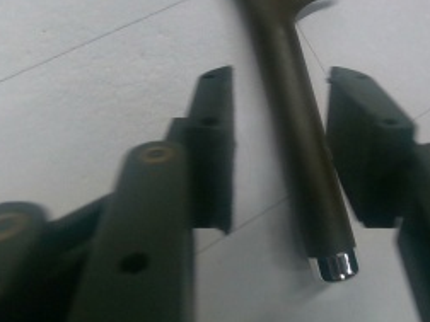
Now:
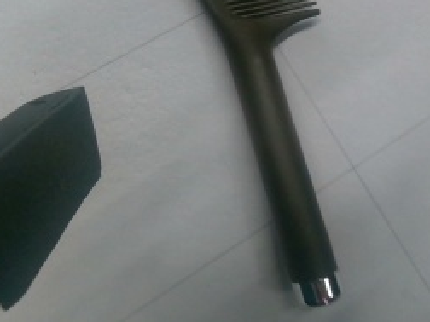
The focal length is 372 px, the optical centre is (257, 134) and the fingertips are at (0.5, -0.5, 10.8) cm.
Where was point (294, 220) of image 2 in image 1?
[311, 194]
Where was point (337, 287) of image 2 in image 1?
[355, 263]
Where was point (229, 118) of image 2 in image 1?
[247, 91]
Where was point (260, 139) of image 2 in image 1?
[281, 110]
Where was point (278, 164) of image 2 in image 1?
[299, 135]
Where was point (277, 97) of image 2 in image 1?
[298, 70]
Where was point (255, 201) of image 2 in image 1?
[270, 176]
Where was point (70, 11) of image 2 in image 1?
out of view
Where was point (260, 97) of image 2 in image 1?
[281, 69]
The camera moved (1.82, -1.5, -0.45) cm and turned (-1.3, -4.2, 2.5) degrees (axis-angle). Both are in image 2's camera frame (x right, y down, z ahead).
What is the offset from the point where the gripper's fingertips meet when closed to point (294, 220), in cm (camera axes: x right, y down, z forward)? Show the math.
In image 1: (311, 194)
Lens distortion: small
Without the rotation = (311, 194) rotated by (1.3, 4.2, -2.5) degrees = (341, 183)
Disparity in x = 341 − 294 = 47 px
Pixels from centre = 341 − 257 = 84 px
Depth = (focal length × move right − pixels from centre × move ahead) / disparity = (372 × 1.82 − 84 × (-0.45)) / 47 = (677.04 − (-37.8)) / 47 = 714.84 / 47 = 15.2 cm
Right of the camera = (x − centre x) × depth / focal length = (294 − 257) × 15.2 / 372 = 1.5 cm
Down from the camera = (y − centre y) × depth / focal length = (220 − 134) × 15.2 / 372 = 3.5 cm
Offset = (right, down, depth) − fingertips = (1.5, 3.5, 15.2) − (0.5, -0.5, 10.8) = (1.0, 4.0, 4.4) cm
Would the fingertips close on that exact spot? no
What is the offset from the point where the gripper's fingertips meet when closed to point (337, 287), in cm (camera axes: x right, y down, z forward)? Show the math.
In image 1: (355, 263)
Lens distortion: small
Without the rotation = (355, 263) rotated by (1.3, 4.2, -2.5) degrees = (389, 251)
Disparity in x = 389 − 337 = 52 px
Pixels from centre = 389 − 257 = 132 px
Depth = (focal length × move right − pixels from centre × move ahead) / disparity = (372 × 1.82 − 132 × (-0.45)) / 52 = (677.04 − (-59.4)) / 52 = 736.44 / 52 = 14.2 cm
Right of the camera = (x − centre x) × depth / focal length = (337 − 257) × 14.2 / 372 = 3.1 cm
Down from the camera = (y − centre y) × depth / focal length = (287 − 134) × 14.2 / 372 = 5.8 cm
Offset = (right, down, depth) − fingertips = (3.1, 5.8, 14.2) − (0.5, -0.5, 10.8) = (2.6, 6.3, 3.4) cm
Would the fingertips close on that exact spot? no
